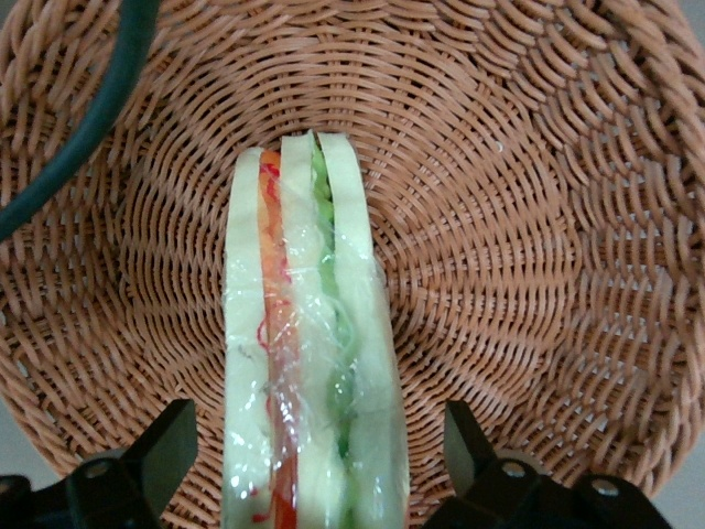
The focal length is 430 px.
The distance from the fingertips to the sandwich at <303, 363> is 5.2 centimetres.
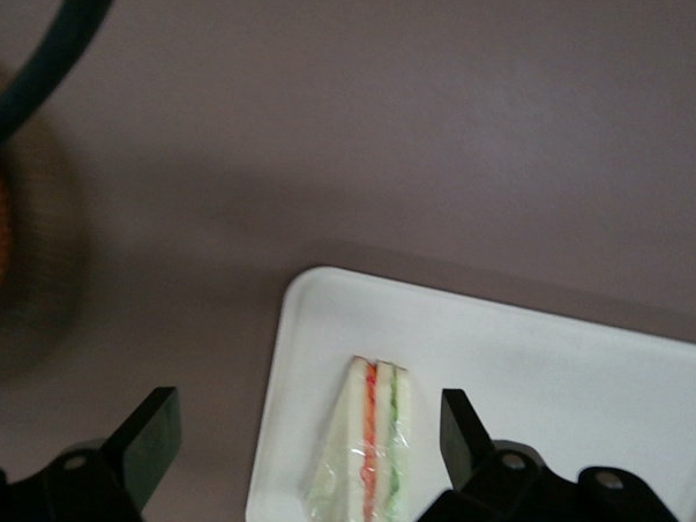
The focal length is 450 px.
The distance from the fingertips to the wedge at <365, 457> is 18.6 centimetres.
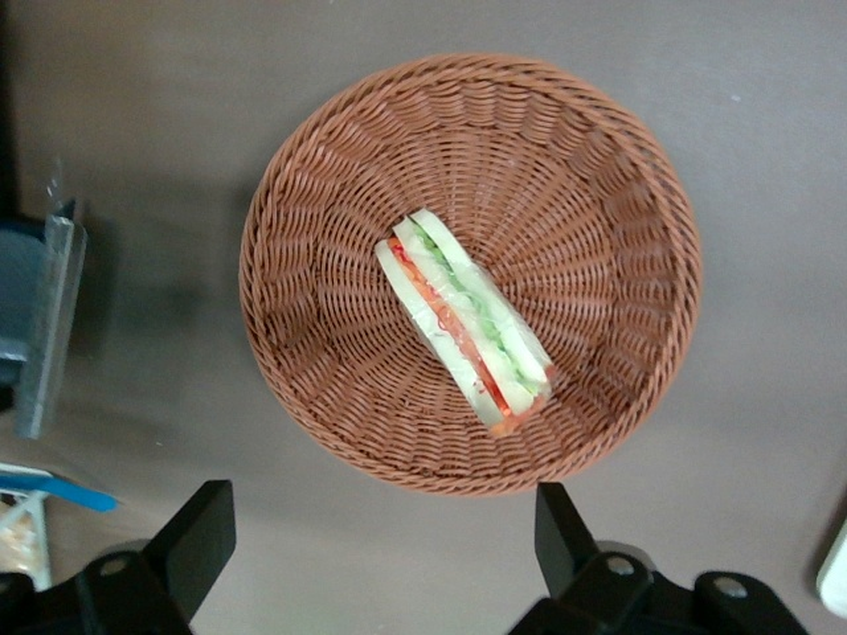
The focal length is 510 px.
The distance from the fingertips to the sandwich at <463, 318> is 14.5 centimetres.
